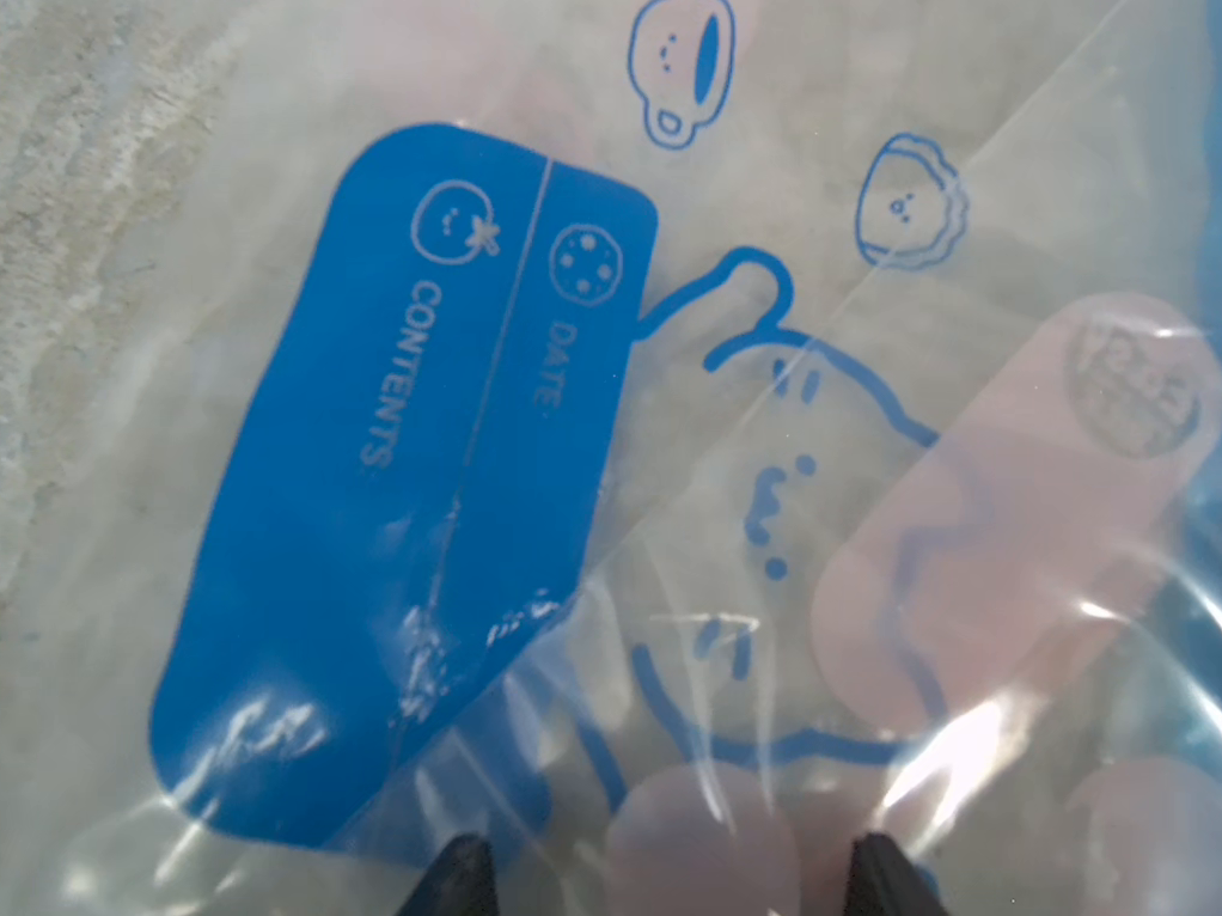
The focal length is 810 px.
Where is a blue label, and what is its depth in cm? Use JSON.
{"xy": [401, 480], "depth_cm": 11.5}
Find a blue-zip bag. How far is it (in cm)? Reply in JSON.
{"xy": [658, 56], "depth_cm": 13.9}
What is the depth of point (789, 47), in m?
0.138
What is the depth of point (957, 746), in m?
0.103
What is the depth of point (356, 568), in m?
0.111
